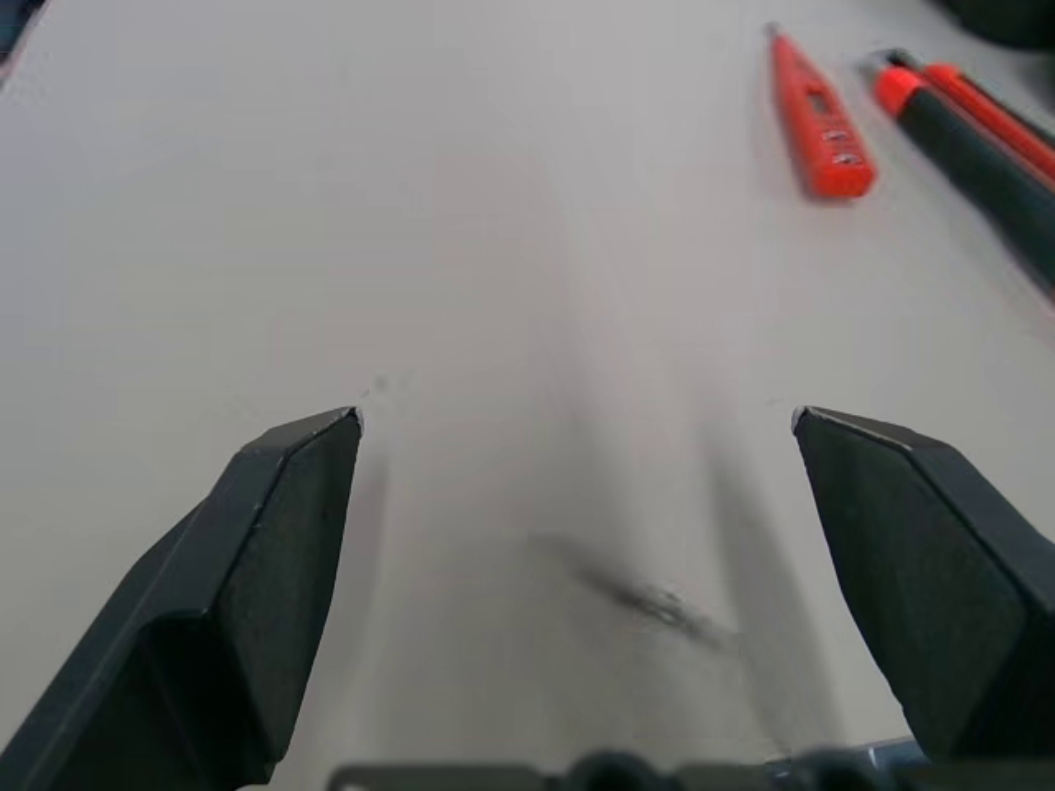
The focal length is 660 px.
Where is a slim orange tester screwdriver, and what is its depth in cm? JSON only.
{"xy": [836, 168], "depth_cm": 18.6}
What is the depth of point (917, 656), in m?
0.07
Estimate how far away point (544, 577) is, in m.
0.12
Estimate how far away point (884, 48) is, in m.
0.24
